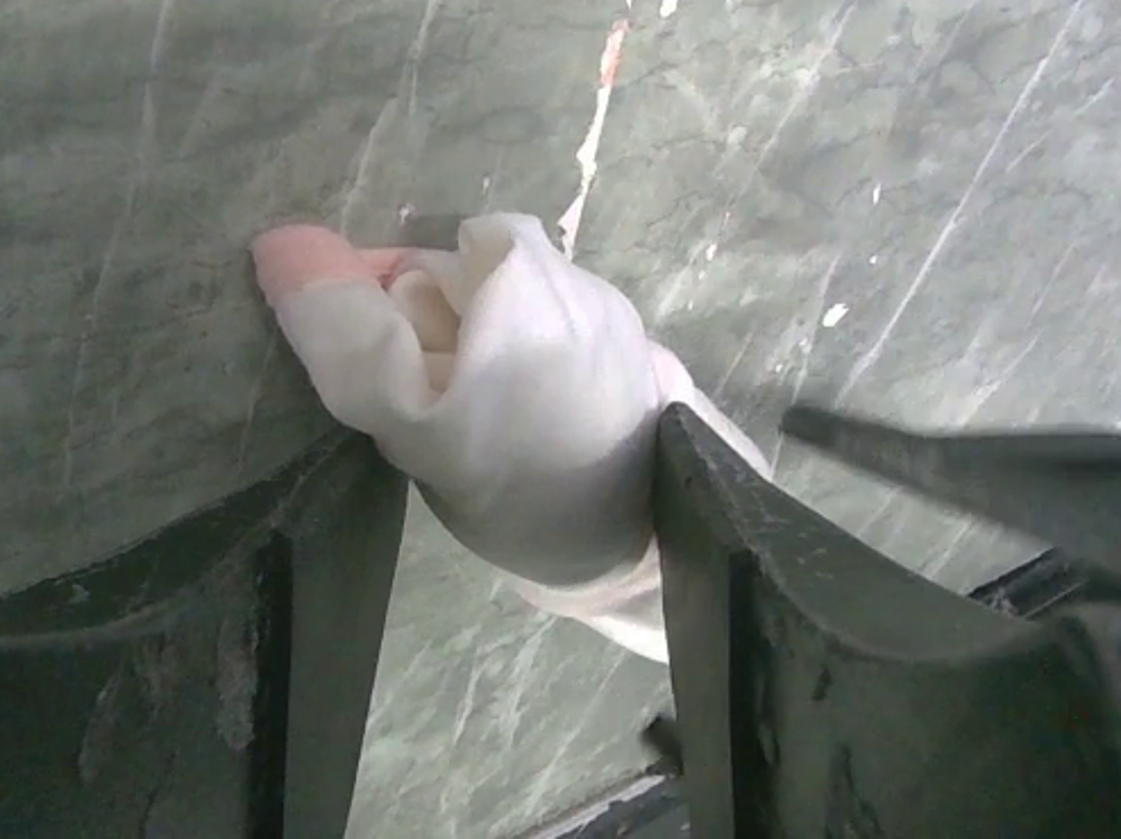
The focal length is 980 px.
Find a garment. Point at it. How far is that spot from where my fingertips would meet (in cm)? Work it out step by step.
Where the fingertips would meet: pixel (519, 416), depth ≈ 14.9 cm
Garment: pixel (479, 352), depth ≈ 12.1 cm
Forward = object depth - fingertip depth = 12.1 - 14.9 = -2.8 cm
Right of the fingertips ≈ -0.4 cm
Down from the fingertips ≈ -1.1 cm
Straight-line distance = √(forward² + right² + down²) = √((-2.8)² + (-0.4)² + (-1.1)²) = 3.0 cm
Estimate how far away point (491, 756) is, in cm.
21.3
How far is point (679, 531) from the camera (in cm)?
11.4
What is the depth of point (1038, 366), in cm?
31.4
